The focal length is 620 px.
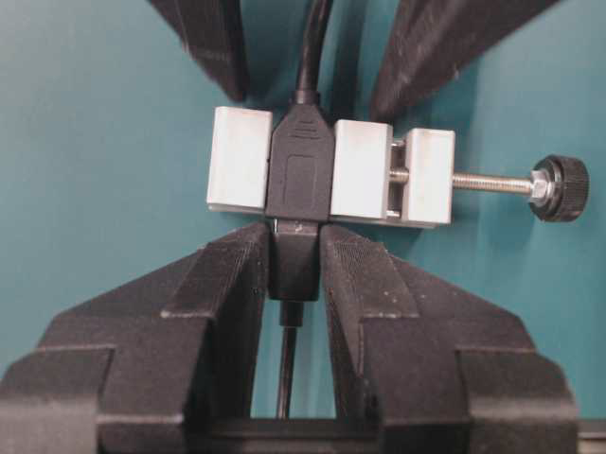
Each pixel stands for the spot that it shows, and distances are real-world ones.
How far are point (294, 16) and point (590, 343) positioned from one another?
0.476ft

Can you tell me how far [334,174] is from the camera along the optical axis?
6.83 inches

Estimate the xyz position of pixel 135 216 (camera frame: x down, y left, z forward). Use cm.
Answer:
(-0.6, 5.0, 18.8)

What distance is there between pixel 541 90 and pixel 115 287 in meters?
0.15

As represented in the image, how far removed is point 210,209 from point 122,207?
2.8 centimetres

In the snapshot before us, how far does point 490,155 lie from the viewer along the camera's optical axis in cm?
19.9

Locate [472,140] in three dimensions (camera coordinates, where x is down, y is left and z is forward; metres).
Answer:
(-0.031, -0.055, 0.198)

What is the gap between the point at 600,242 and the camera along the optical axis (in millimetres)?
205

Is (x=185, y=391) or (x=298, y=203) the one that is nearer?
(x=185, y=391)

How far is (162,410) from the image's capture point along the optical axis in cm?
6.8

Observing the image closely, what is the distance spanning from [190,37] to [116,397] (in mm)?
92

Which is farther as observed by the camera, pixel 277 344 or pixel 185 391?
pixel 277 344

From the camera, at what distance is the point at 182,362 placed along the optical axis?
0.08 m

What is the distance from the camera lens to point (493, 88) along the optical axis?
0.649 feet

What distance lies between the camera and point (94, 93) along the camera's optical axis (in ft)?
0.61

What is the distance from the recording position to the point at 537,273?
204mm

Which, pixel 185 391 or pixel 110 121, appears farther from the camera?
pixel 110 121

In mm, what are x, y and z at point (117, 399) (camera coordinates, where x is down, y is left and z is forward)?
(19, 21, 70)

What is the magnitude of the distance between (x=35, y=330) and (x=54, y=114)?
6.5cm

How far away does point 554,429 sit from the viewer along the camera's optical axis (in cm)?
6.9

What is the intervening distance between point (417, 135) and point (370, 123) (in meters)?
0.01
